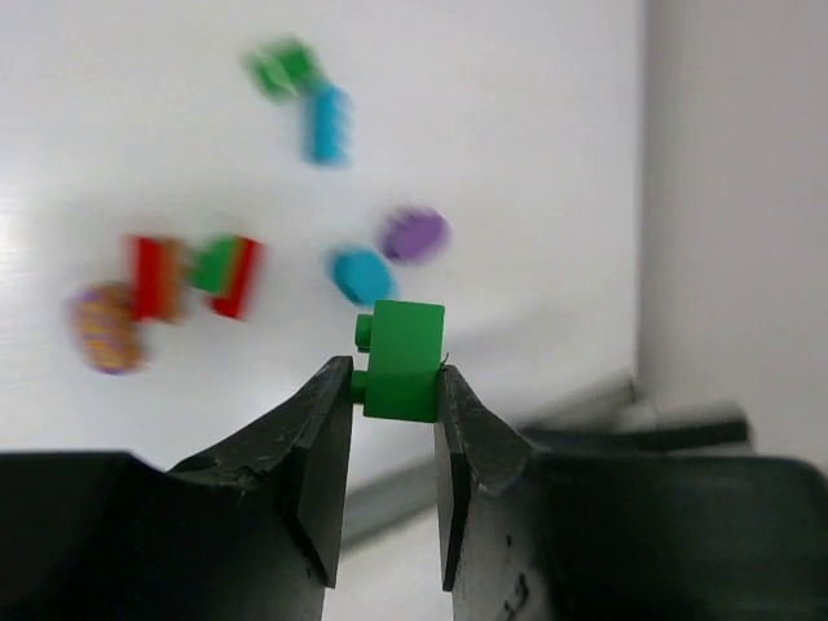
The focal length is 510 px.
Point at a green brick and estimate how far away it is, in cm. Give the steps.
Pixel: (401, 339)
Opposite edges: (392, 418), (401, 302)
Size in pixels = √((401 − 392)² + (418 − 302)²) = 116 px
Actual size ≈ 3.6 cm
Depth = focal length × actual size / size in pixels = 510 × 3.6 / 116 = 15.8 cm
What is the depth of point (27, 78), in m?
0.33
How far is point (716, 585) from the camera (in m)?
0.03
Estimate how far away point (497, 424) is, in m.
0.10
